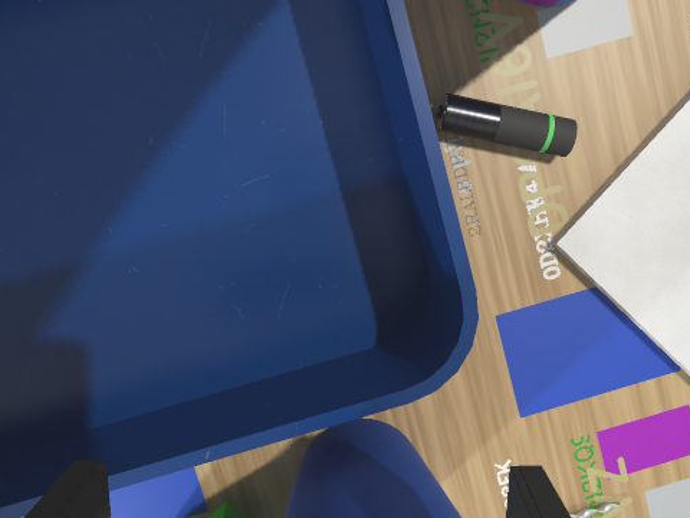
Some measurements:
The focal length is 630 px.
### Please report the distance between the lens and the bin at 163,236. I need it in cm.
About 24 cm

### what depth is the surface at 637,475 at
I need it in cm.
About 26 cm

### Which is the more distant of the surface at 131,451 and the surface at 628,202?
The surface at 628,202

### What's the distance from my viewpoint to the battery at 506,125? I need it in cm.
About 23 cm

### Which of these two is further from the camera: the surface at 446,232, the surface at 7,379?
The surface at 7,379

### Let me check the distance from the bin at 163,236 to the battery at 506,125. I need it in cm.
About 13 cm

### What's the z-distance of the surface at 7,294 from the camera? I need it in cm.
About 24 cm

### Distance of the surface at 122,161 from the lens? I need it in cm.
About 24 cm

